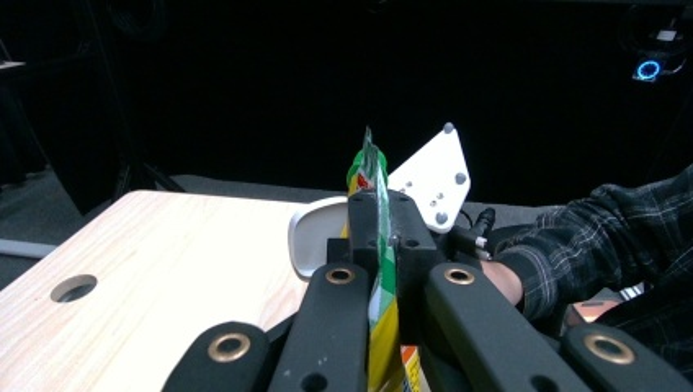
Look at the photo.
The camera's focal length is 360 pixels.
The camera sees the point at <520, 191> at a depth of 156 cm.
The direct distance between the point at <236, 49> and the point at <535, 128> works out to 119 cm.
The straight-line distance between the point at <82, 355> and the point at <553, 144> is 155 cm.
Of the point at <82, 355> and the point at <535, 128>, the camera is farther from the point at <535, 128>.
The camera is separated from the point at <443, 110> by 138 cm.
